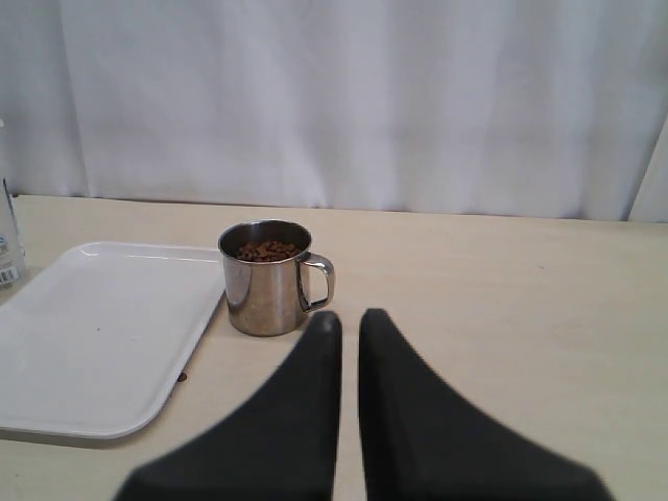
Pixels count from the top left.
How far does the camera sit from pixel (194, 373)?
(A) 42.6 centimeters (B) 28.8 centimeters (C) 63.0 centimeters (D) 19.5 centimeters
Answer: (A) 42.6 centimeters
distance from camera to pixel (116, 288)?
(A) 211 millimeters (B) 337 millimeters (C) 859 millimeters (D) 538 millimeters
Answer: (D) 538 millimeters
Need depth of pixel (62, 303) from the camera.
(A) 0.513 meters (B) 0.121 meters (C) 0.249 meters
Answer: (A) 0.513 meters
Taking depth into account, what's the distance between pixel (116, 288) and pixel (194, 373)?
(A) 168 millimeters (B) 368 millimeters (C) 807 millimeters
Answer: (A) 168 millimeters
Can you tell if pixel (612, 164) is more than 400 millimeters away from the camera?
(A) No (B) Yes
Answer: (B) Yes
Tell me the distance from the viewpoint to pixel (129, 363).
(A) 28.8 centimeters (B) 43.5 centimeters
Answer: (B) 43.5 centimeters
